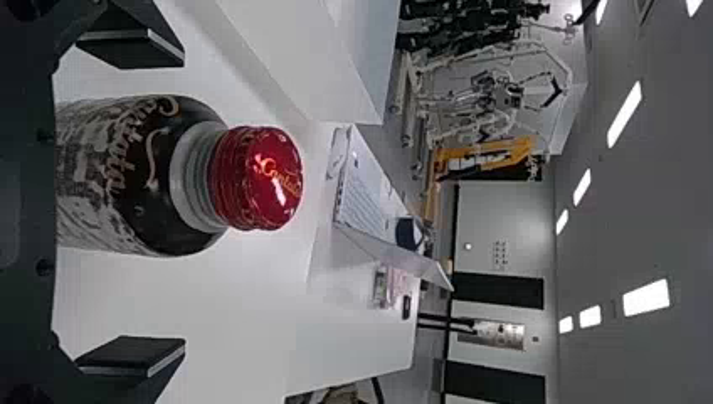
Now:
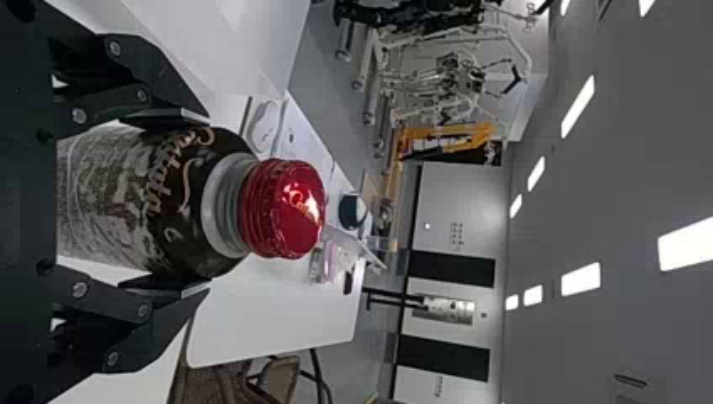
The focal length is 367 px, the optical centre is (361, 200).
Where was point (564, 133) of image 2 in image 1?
[610, 142]
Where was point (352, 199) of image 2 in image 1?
[408, 221]
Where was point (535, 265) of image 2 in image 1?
[590, 283]
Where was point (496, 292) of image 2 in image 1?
[547, 313]
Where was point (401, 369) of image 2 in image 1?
[449, 398]
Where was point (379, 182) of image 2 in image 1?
[418, 204]
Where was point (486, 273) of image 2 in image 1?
[535, 294]
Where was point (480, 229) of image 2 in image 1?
[524, 248]
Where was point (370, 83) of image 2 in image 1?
[406, 107]
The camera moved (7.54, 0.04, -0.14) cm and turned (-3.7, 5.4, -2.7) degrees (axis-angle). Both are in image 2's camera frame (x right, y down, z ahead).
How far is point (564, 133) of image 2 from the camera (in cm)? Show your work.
In image 1: (610, 142)
Lens distortion: small
With the camera's turn undone = (610, 142) rotated by (3.7, -5.4, 2.7) degrees = (568, 132)
Parallax in x = 568 − 564 = 4 px, too small to triangulate
Depth ≈ 555.8 cm
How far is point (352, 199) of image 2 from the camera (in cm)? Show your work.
In image 1: (408, 221)
Lens distortion: small
With the camera's turn undone = (408, 221) rotated by (3.7, -5.4, 2.7) degrees = (373, 199)
Parallax in x = 373 − 352 = 21 px
Pixels from centre = 373 − 361 = 12 px
Depth = (focal length × move right − pixels from centre × move ahead) ÷ parallax = (367 × 7.54 − 12 × (-0.14)) ÷ 21 = (2767.18 − (-1.68)) ÷ 21 = 2768.86 ÷ 21 = 131.9 cm
